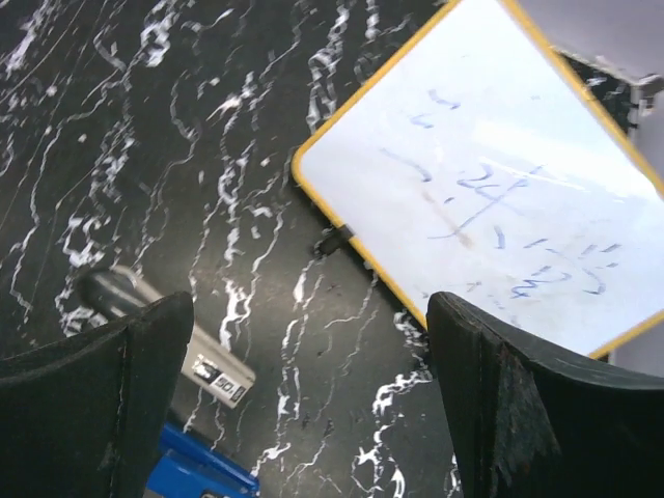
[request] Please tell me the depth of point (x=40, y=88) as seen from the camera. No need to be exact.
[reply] 345 millimeters
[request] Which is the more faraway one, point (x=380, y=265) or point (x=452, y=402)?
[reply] Point (x=380, y=265)
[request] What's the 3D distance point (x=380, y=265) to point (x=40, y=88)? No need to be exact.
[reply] 328 millimeters
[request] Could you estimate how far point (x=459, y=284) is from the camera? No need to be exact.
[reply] 351 millimeters
